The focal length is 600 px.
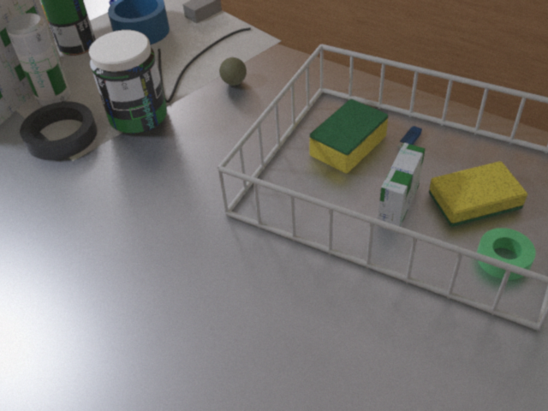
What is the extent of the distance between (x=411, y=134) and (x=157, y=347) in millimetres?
447

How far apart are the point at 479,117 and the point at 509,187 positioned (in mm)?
131

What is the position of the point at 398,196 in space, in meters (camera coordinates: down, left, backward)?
(-0.010, -0.142, -0.688)

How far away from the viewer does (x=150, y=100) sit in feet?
2.792

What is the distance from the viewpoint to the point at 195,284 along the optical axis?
2.272ft

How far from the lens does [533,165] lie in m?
0.794

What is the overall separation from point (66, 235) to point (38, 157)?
16.4 cm

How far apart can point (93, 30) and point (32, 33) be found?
10.03 inches

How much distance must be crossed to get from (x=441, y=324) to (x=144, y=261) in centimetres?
34.6

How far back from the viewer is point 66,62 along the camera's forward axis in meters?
1.023

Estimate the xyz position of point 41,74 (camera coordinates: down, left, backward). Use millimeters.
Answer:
(-194, 344, -892)

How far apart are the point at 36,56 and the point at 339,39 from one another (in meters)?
0.744

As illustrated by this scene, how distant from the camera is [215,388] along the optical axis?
604mm

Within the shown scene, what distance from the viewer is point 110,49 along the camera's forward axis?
0.816 m

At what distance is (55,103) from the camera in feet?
2.971

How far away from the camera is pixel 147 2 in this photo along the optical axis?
42.28 inches

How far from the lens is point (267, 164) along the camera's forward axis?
823 millimetres

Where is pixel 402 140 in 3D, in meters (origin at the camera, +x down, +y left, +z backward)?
(-0.089, -0.177, -0.830)
